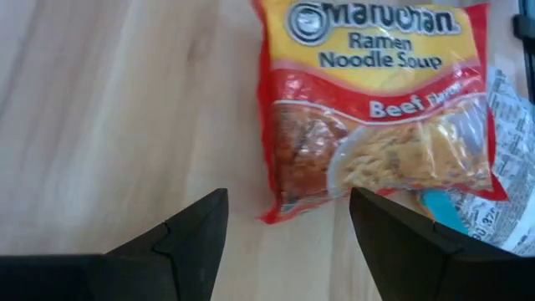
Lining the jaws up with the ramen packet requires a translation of 4cm to the right and 3cm up.
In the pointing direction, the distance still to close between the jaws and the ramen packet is 3cm.
